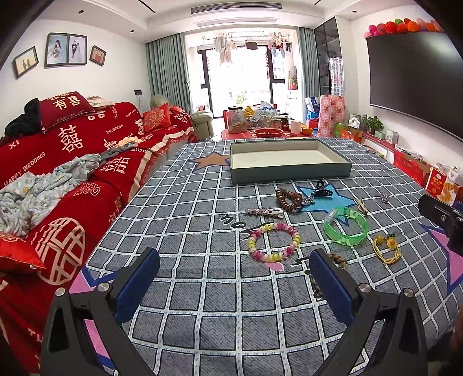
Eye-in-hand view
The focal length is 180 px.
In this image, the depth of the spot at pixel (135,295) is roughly 3 inches.
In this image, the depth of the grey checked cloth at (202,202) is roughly 13 inches.
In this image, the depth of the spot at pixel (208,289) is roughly 7 inches.
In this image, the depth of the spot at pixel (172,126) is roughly 78 inches.
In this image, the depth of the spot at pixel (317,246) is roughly 8 inches.
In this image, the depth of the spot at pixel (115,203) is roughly 31 inches.
